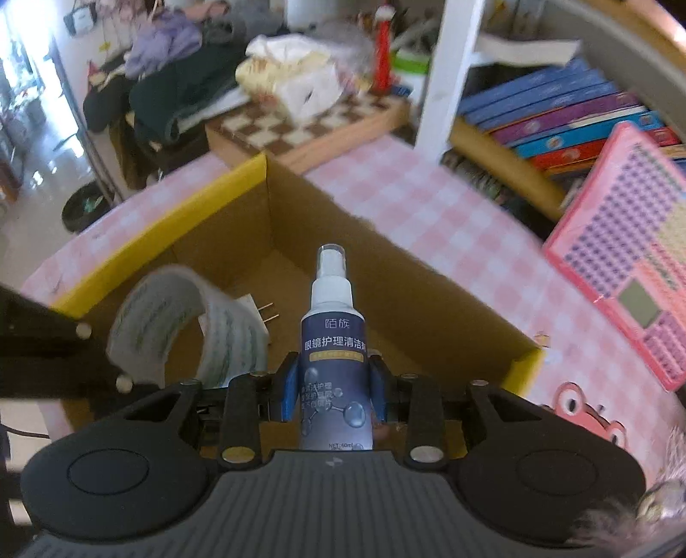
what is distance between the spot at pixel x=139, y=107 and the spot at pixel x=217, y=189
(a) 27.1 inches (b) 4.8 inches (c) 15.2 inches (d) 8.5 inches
c
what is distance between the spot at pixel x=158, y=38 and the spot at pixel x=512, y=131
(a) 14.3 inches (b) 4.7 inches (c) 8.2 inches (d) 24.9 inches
d
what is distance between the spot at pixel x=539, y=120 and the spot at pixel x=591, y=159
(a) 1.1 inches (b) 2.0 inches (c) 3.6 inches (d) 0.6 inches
c
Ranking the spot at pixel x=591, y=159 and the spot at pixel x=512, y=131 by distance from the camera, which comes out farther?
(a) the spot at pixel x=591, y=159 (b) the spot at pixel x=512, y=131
b
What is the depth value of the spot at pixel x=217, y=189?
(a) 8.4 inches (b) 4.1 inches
a
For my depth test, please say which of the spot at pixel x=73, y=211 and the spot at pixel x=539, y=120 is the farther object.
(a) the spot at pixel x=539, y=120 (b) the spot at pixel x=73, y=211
b
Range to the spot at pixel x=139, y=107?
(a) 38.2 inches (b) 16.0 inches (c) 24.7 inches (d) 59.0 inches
b
